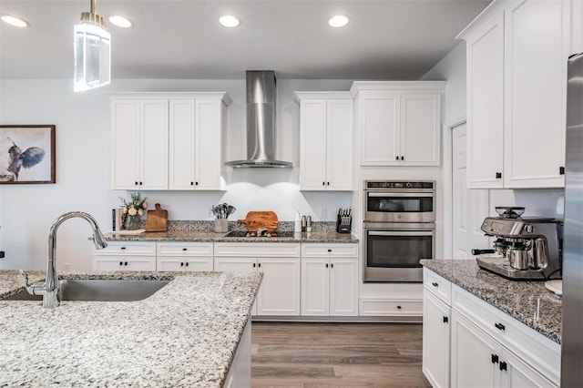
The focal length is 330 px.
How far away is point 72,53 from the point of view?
3318mm

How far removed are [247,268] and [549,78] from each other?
2.80 metres

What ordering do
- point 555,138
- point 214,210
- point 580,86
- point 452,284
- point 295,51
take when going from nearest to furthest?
point 580,86 < point 555,138 < point 452,284 < point 295,51 < point 214,210

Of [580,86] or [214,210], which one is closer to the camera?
[580,86]

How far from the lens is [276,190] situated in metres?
4.03

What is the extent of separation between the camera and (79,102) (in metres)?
4.05

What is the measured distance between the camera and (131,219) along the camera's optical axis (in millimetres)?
3920

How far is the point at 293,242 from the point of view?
341 centimetres

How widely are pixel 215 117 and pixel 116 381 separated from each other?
10.5ft

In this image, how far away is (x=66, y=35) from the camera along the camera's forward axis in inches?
115

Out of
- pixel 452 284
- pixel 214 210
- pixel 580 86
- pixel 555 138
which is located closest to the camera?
pixel 580 86

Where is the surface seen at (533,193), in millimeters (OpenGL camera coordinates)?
(1565, 3, -2162)

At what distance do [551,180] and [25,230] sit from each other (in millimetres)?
5163

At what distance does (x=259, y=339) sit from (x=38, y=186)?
10.8ft

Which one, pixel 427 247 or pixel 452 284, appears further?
pixel 427 247

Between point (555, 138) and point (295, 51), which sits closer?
point (555, 138)

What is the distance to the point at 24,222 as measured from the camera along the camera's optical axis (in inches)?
161

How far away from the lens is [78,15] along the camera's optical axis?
2.59 m

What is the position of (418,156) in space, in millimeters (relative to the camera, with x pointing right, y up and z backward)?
(1285, 382, -3379)

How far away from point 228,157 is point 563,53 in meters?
3.22

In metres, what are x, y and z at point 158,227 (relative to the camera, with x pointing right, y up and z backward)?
(-1.54, -0.39, -3.87)

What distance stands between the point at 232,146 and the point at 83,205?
1.97 m

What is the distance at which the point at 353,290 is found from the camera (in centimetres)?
343
